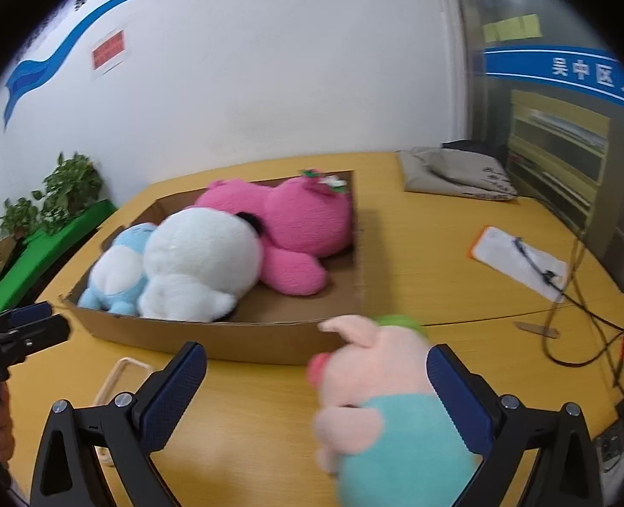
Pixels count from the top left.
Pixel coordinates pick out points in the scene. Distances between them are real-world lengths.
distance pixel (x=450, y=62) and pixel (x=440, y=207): 67 centimetres
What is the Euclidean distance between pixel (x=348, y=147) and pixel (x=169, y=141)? 76 centimetres
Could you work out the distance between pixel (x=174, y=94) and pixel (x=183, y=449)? 115 centimetres
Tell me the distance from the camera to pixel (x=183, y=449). 19 centimetres
